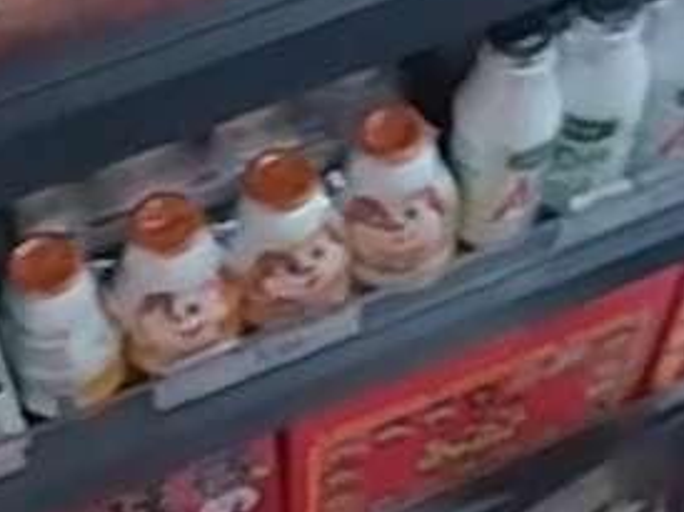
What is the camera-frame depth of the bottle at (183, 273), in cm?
72.5
